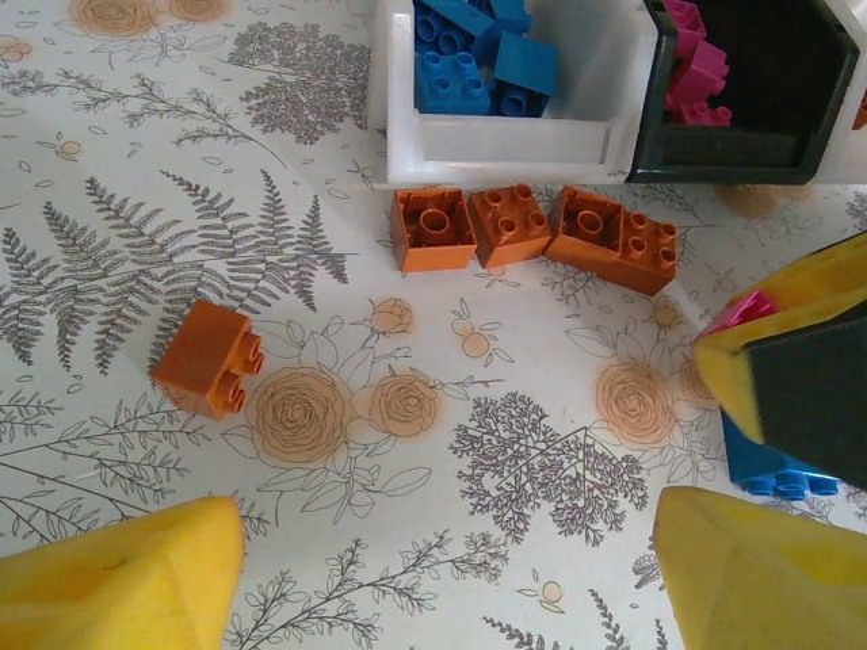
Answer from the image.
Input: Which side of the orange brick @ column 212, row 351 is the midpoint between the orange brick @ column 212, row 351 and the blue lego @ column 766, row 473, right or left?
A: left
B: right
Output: B
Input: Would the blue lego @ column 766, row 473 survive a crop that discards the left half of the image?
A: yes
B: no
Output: A
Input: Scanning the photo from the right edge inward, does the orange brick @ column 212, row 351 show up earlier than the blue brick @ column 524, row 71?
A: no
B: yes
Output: A
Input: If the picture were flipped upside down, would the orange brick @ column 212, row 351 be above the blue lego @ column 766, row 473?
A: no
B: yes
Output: A
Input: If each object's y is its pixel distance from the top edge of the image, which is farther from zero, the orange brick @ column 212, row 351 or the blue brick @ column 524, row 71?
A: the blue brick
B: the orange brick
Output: B
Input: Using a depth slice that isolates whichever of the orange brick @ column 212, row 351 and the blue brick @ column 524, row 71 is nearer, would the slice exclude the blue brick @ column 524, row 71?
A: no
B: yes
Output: B
